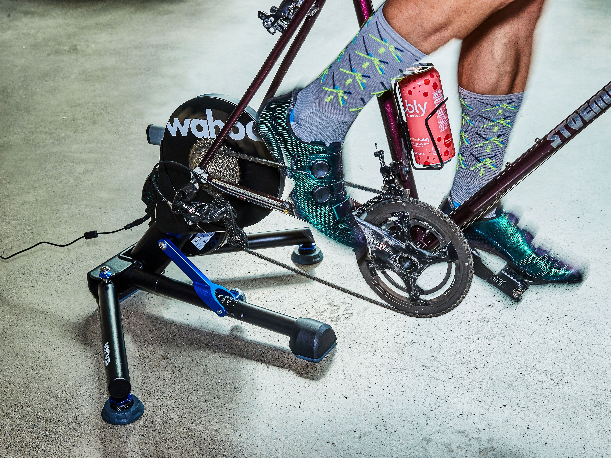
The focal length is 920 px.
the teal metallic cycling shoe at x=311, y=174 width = 0.09 m
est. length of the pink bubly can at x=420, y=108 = 0.16 m
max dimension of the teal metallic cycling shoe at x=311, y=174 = 0.27 m
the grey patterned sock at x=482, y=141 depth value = 1.51 m
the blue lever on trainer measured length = 0.16 m
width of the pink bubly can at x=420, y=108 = 0.06 m
